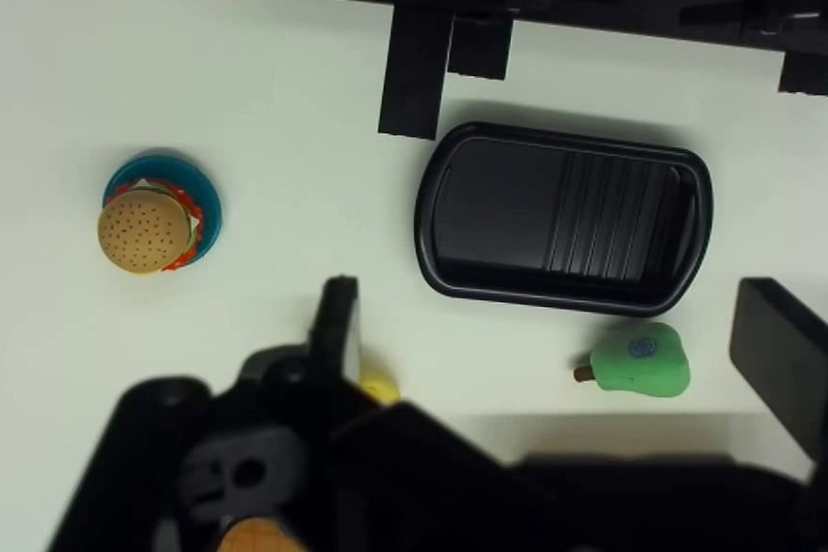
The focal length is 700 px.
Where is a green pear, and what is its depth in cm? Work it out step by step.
Location: (645, 361)
Edges: (589, 350), (688, 364)
Size in the image = √((688 − 589)² + (364 − 350)²) = 100 px
Physical size ≈ 8.4 cm
Distance from the camera = focal length × physical size ÷ size in the image = 700 × 8.4 ÷ 100 = 58.8 cm
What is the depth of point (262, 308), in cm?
63.1
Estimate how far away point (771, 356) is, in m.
0.142
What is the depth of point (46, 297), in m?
0.616
